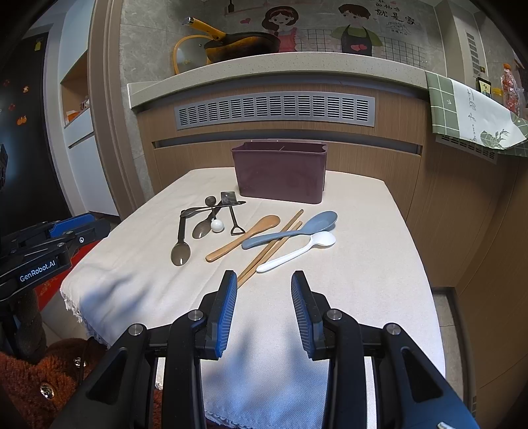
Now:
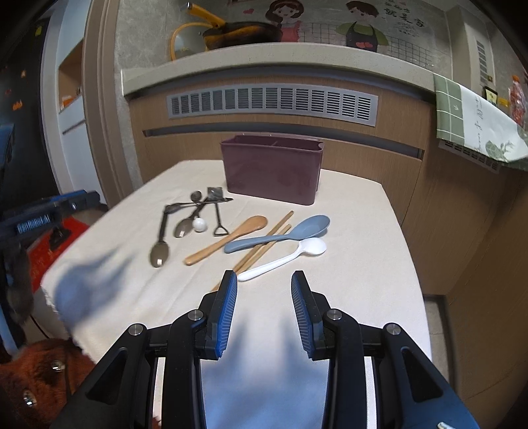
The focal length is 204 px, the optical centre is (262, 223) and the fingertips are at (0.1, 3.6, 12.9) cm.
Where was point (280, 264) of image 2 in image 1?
[295, 256]
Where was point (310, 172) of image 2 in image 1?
[316, 173]
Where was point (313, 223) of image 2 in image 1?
[322, 219]
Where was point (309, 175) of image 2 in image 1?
[315, 176]
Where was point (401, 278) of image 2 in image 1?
[407, 272]
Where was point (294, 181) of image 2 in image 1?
[301, 182]
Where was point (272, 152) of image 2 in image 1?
[280, 156]
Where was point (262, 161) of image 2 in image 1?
[271, 166]
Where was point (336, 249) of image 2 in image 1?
[345, 242]
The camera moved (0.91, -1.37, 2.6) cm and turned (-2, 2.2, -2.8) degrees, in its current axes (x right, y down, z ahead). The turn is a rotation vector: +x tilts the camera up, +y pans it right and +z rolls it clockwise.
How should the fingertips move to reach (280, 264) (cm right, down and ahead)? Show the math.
Match in image 1: (295, 256)
Lens distortion: small
Without the rotation = (295, 256) rotated by (2, -2.2, 2.8) degrees = (285, 250)
Shift in y = 250 - 264 = -14 px
Pixels from centre = 250 - 223 = 27 px
Depth = (focal length * move down - pixels from centre * move ahead) / shift = (204 * (-1.37) - 27 * 2.6) / (-14) = (-279.48 - 70.2) / (-14) = -349.68 / (-14) = 25.0 cm
Right of the camera = (x - centre x) * depth / focal length = (280 - 262) * 25.0 / 204 = 2.2 cm
Down from the camera = (y - centre y) * depth / focal length = (264 - 223) * 25.0 / 204 = 5.0 cm
From the fingertips = (right, down, depth) - fingertips = (2.2, 5.0, 25.0) - (0.1, 3.6, 12.9) = (2.1, 1.4, 12.1) cm
Between the fingers? no
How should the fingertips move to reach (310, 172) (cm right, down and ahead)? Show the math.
Match in image 1: (316, 173)
Lens distortion: small
Without the rotation = (316, 173) rotated by (2, -2.2, 2.8) degrees = (311, 168)
Shift in y = 168 - 172 = -4 px, too small to triangulate
Depth by eye ≈ 32.5 cm
Right of the camera ≈ 7.9 cm
Down from the camera ≈ -8.6 cm
From the fingertips = (right, down, depth) - fingertips = (7.9, -8.6, 32.5) - (0.1, 3.6, 12.9) = (7.8, -12.2, 19.6) cm
Between the fingers? no
